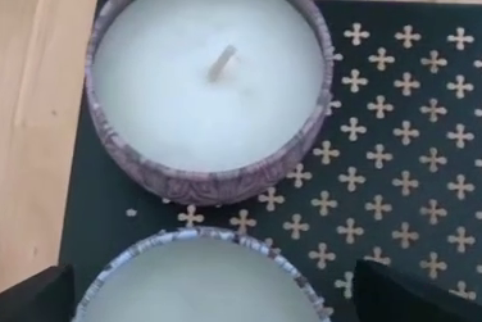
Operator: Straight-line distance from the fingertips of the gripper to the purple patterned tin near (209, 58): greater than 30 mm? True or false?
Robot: true
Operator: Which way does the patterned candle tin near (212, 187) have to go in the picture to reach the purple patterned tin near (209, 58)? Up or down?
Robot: up
